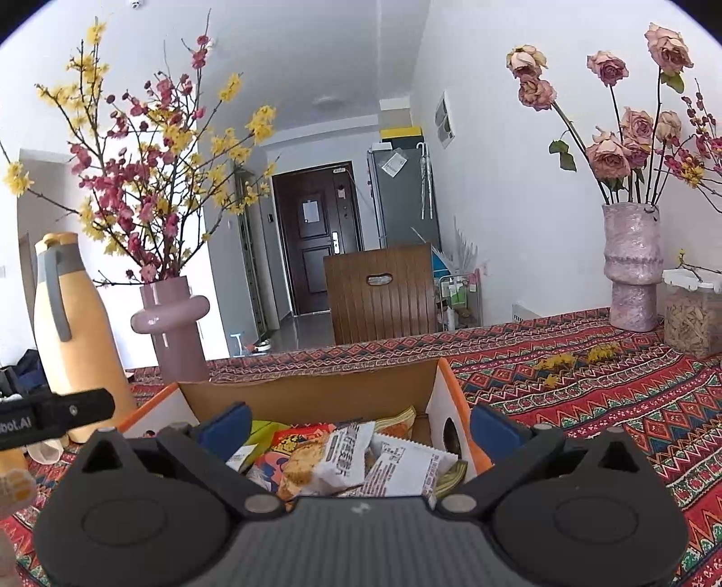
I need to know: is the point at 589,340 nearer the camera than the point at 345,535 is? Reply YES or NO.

NO

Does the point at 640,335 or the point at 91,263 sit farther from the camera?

It would be the point at 91,263.

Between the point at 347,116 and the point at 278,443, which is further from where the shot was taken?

That would be the point at 347,116.

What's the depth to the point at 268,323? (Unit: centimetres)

384.4 centimetres from the camera.

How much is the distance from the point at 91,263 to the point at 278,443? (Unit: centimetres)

346.8 centimetres or so.

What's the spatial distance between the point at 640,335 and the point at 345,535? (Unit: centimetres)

roughly 63.8 centimetres

